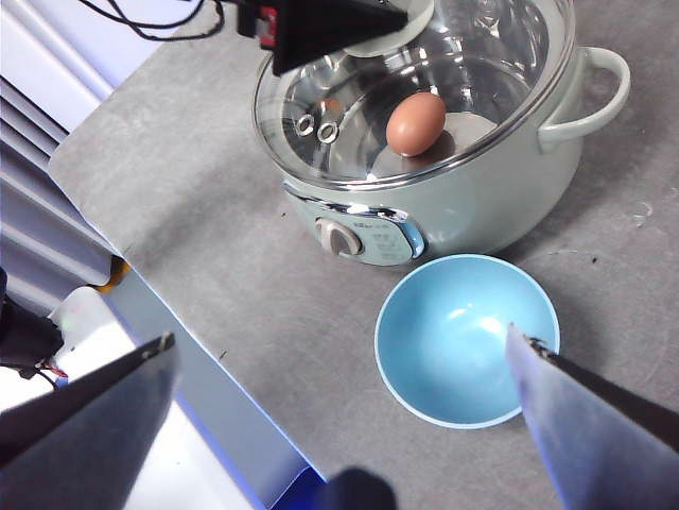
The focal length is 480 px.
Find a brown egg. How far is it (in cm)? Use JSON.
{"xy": [418, 117], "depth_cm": 38.7}
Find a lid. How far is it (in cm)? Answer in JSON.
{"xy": [491, 55], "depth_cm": 39.7}
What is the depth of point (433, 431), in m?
0.348
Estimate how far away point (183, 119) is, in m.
0.677
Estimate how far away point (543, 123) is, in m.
0.294
